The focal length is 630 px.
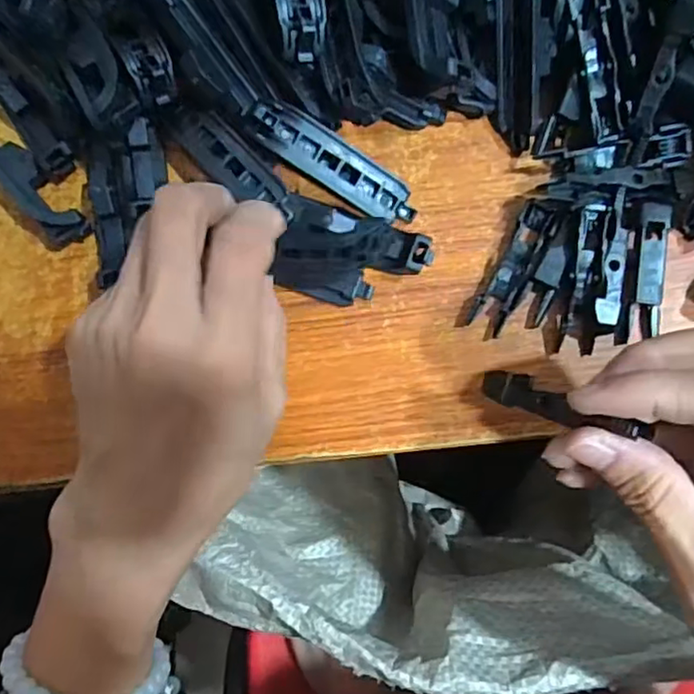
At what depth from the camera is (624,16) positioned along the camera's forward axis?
22.9cm

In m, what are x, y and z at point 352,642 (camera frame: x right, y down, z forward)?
(0.003, 0.127, 0.269)

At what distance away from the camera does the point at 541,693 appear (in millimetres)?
258

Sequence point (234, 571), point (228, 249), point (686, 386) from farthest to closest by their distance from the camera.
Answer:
1. point (234, 571)
2. point (228, 249)
3. point (686, 386)

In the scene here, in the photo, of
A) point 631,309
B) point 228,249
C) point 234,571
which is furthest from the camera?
point 234,571

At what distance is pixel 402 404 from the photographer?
9.96 inches

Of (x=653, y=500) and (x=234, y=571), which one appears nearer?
(x=653, y=500)

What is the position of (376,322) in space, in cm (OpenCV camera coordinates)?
(1.2, -1.0, 25.7)

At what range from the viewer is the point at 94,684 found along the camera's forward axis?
0.217 m

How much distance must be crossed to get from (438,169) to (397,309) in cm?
6.0

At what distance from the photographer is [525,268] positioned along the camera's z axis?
0.249 meters

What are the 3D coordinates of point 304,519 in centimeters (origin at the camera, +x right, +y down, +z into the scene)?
(-2.6, 10.4, 37.9)

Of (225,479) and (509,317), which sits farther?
(509,317)

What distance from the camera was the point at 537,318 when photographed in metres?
0.251

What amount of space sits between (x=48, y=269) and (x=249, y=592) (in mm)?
167

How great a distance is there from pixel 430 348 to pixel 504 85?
0.105 meters

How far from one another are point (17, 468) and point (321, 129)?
0.623ft

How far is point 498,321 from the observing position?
0.814 ft

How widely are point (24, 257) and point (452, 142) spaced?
0.619 ft

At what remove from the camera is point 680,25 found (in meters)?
0.217

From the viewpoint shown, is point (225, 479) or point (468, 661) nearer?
point (225, 479)

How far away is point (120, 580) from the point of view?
0.207 meters

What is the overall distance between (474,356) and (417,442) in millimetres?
41
